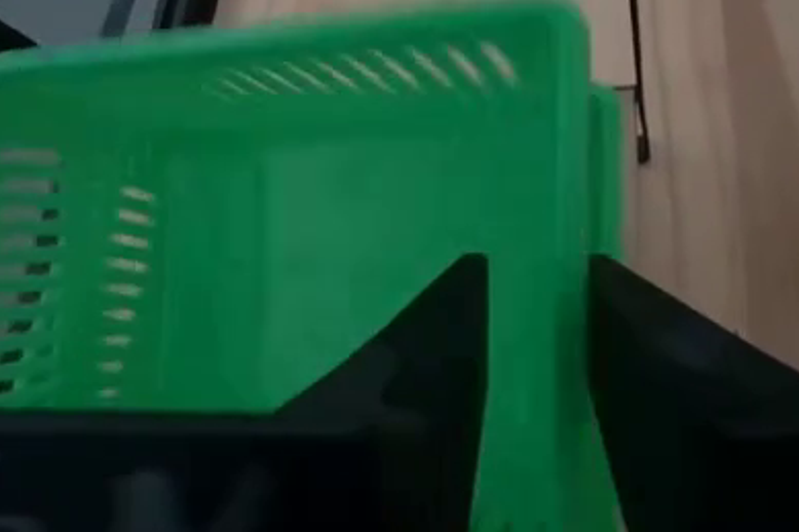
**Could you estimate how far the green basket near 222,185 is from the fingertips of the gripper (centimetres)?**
10.1 centimetres

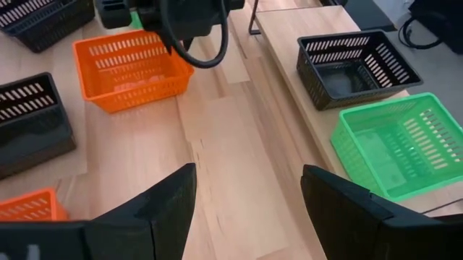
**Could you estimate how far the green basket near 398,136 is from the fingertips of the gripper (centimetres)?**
34.7 centimetres

